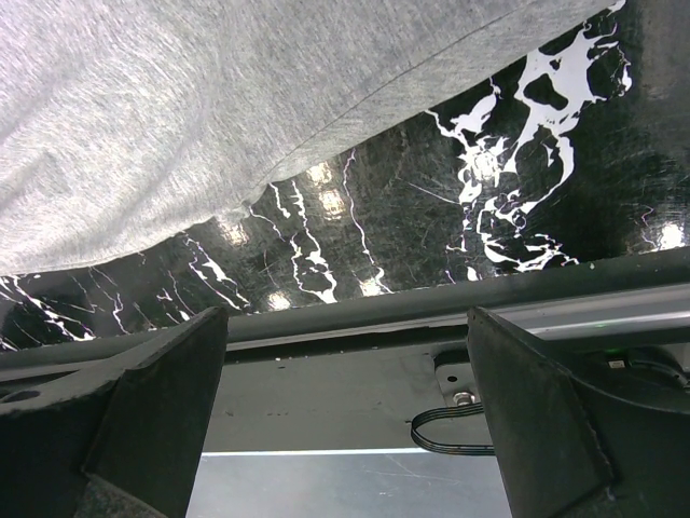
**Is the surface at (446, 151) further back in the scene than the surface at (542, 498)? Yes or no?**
yes

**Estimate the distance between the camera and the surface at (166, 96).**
about 18.6 cm

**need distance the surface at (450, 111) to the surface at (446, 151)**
about 1.7 cm

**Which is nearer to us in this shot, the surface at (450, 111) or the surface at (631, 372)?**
the surface at (450, 111)

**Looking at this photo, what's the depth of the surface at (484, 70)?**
about 15.9 cm

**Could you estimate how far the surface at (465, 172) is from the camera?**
about 18.8 cm

